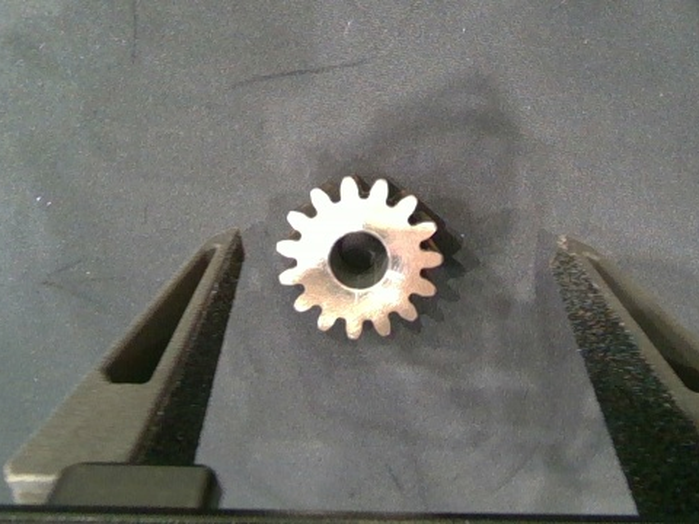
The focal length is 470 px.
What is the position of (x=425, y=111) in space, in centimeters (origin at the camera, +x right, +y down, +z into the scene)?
(2.2, -4.3, 13.4)

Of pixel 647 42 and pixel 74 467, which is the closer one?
pixel 74 467

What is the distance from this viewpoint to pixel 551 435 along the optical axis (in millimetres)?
156

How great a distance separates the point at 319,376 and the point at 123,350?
0.08 metres

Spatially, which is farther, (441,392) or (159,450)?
(441,392)

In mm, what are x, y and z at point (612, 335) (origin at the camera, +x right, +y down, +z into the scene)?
(53, 15, 93)

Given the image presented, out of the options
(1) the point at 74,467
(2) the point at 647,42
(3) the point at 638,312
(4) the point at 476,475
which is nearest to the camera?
(1) the point at 74,467

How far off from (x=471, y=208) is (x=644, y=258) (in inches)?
2.19

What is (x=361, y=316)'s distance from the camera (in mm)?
122

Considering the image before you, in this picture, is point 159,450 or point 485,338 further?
point 485,338

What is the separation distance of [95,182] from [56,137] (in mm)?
17

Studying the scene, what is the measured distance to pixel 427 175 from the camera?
138 millimetres

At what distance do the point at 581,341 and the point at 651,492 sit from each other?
1.37 inches

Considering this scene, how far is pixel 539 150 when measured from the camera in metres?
0.14

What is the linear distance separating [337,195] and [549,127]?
6.4 cm

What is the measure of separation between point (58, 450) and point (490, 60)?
13.1cm

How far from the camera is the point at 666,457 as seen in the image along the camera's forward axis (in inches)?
3.00

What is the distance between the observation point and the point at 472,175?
13.7cm

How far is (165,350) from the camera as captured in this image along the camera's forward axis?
89mm

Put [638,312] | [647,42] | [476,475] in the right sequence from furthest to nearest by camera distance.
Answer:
[476,475] → [647,42] → [638,312]

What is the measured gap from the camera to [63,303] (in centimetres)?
15.2

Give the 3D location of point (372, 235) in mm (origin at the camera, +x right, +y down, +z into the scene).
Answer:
(6, -7, 128)

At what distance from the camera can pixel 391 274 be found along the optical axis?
119mm
